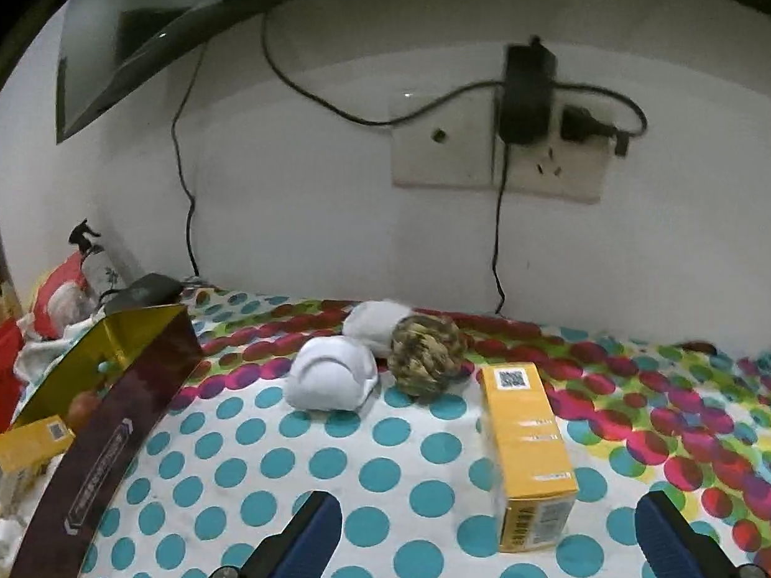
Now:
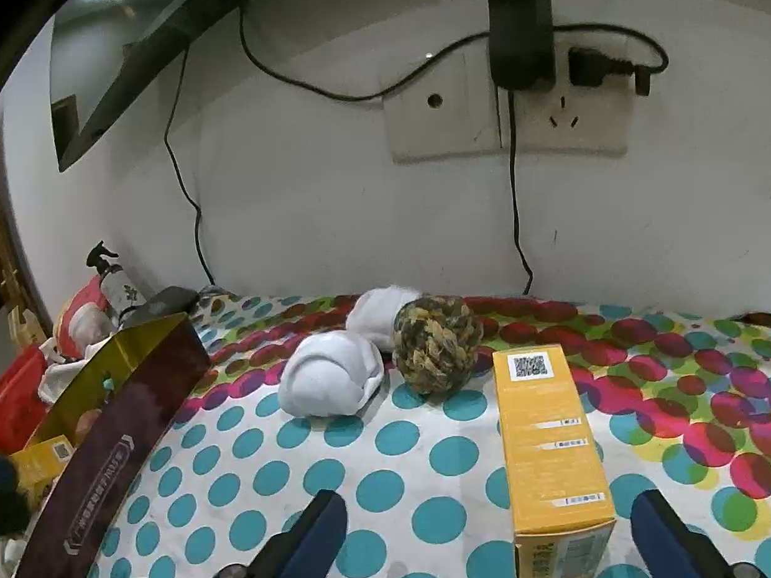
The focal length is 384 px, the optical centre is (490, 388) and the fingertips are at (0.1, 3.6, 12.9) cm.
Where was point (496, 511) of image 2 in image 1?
[478, 492]
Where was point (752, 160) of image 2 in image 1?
[706, 214]
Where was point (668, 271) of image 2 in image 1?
[622, 302]
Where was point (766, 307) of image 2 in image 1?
[706, 337]
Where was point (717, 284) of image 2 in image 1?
[664, 315]
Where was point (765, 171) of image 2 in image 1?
[717, 224]
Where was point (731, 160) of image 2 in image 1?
[688, 214]
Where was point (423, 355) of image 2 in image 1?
[419, 364]
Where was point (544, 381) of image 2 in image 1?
[523, 391]
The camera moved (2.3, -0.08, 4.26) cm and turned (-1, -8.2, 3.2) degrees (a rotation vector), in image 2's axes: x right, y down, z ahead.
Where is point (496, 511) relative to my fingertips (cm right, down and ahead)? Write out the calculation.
Match in image 1: (478, 492)
Lens distortion: small
Corrected for the turn = (478, 492) rotated by (1, 8.2, -3.2) degrees = (539, 484)
Parallax in x = 539 − 496 = 43 px
Pixels from centre = 539 − 490 = 49 px
Depth = (focal length × move right − pixels from centre × move ahead) ÷ parallax = (384 × 2.3 − 49 × 4.26) ÷ 43 = (883.2 − 208.74) ÷ 43 = 674.46 ÷ 43 = 15.7 cm
Right of the camera ≈ 0.3 cm
Down from the camera ≈ 5.2 cm
From the fingertips = (right, down, depth) − fingertips = (0.3, 5.2, 15.7) − (0.1, 3.6, 12.9) = (0.2, 1.6, 2.8) cm
Between the fingers? no
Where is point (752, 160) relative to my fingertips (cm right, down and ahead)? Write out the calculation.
Match in image 1: (706, 214)
Lens distortion: too large to triangulate
Estimated depth ≈ 17.7 cm
Right of the camera ≈ 17.4 cm
Down from the camera ≈ -15.2 cm
From the fingertips = (right, down, depth) − fingertips = (17.4, -15.2, 17.7) − (0.1, 3.6, 12.9) = (17.3, -18.8, 4.8) cm
Between the fingers? no
